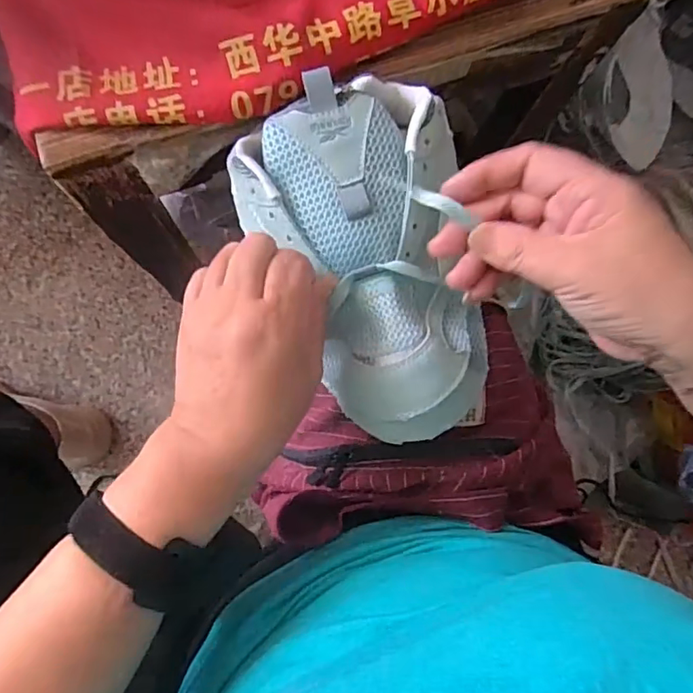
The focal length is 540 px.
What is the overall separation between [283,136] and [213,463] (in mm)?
185

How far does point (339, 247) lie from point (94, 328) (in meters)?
0.58

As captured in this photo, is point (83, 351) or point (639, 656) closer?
point (639, 656)

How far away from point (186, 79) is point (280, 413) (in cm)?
21.5

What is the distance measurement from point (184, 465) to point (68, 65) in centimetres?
25.8

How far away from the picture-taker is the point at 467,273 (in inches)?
11.77

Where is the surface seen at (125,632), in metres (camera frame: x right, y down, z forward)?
(-0.107, 0.139, 0.258)

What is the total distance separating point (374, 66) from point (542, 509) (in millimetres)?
319

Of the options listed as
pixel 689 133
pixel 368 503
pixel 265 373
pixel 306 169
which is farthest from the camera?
pixel 689 133

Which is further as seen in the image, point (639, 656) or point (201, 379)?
point (201, 379)

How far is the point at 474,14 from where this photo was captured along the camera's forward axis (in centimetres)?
35.4

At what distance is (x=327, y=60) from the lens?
0.33 m

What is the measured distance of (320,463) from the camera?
369mm

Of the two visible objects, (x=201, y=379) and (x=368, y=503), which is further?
(x=368, y=503)

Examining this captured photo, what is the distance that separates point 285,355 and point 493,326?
0.17 meters

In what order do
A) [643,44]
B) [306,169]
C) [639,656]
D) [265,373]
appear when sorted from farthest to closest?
1. [643,44]
2. [306,169]
3. [265,373]
4. [639,656]

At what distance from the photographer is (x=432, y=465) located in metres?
0.35

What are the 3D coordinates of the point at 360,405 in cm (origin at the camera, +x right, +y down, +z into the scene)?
(0.9, 3.7, 33.3)

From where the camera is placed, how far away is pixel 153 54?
0.34 metres

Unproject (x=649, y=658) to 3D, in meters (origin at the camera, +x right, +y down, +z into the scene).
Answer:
(0.104, 0.107, 0.184)

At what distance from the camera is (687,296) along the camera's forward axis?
0.803ft

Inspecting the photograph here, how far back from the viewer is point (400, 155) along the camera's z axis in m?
0.31

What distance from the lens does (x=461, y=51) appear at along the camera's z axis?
0.37 metres
